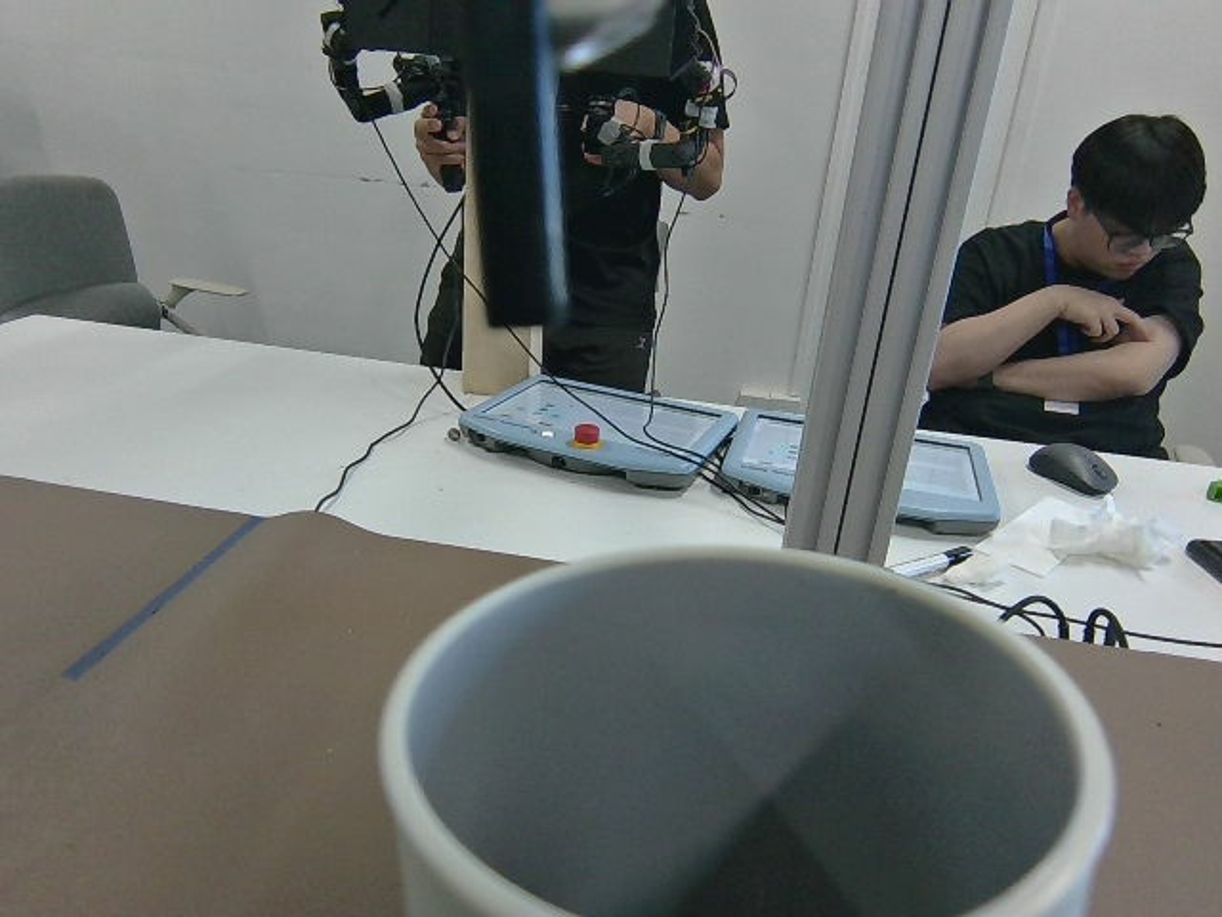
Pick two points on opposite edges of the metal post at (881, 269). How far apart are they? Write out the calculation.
Actual size ≈ 6.0 cm
Endpoints: (837, 261), (947, 283)
Size in the image = sqrt((947 - 837)^2 + (283 - 261)^2) = 112 px
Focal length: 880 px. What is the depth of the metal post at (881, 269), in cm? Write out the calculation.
Depth = focal length * actual size / size in the image = 880 * 6.0 / 112 = 47.1 cm
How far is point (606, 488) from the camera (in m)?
0.973
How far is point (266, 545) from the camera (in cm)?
60.1
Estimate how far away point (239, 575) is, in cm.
56.4
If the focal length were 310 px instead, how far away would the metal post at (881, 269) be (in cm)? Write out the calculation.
Depth = focal length * actual size / size in the image = 310 * 6.0 / 112 = 16.6 cm
